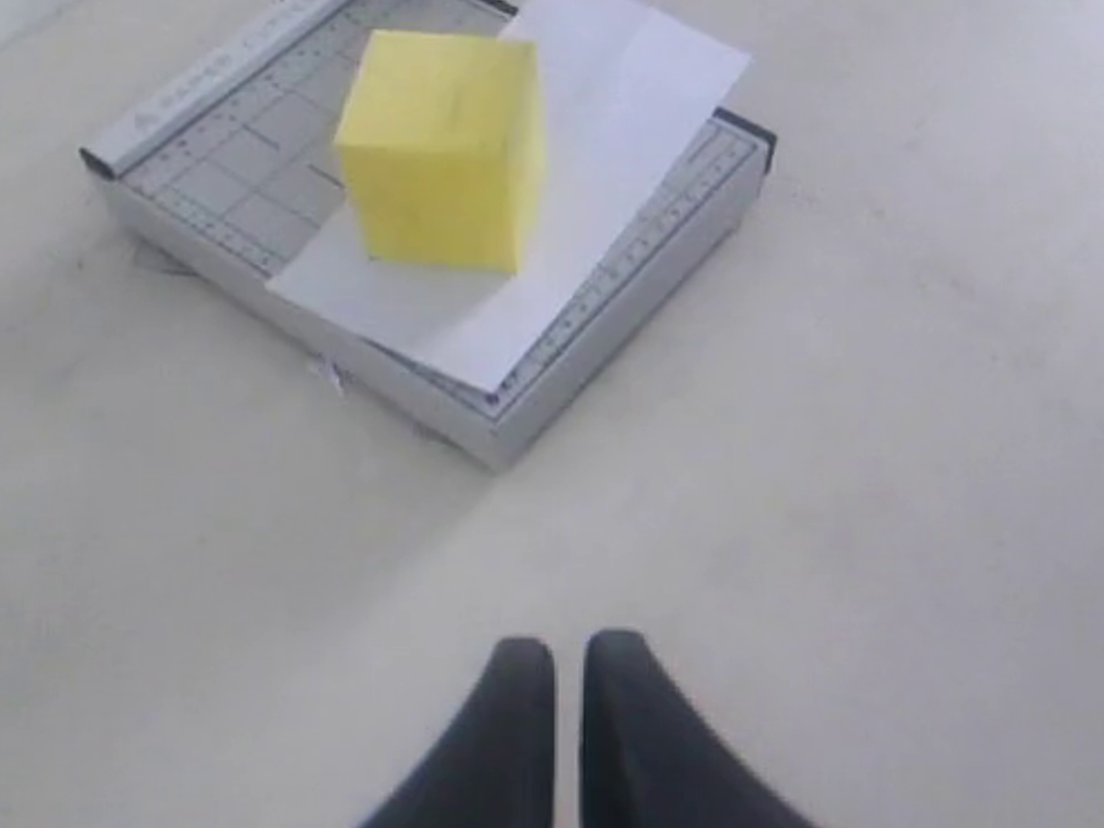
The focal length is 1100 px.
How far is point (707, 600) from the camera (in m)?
0.370
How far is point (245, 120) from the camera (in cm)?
46.3
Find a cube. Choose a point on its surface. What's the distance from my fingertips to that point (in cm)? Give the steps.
Where the fingertips would meet: pixel (581, 758), depth ≈ 12.0 cm
Cube: pixel (443, 144), depth ≈ 35.6 cm
Forward = object depth - fingertip depth = 35.6 - 12.0 = 23.6 cm
Right of the fingertips ≈ -4.1 cm
Down from the fingertips ≈ -13.5 cm
Straight-line distance = √(forward² + right² + down²) = √(23.6² + (-4.1)² + (-13.5)²) = 27.5 cm
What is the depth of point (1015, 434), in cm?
39.4
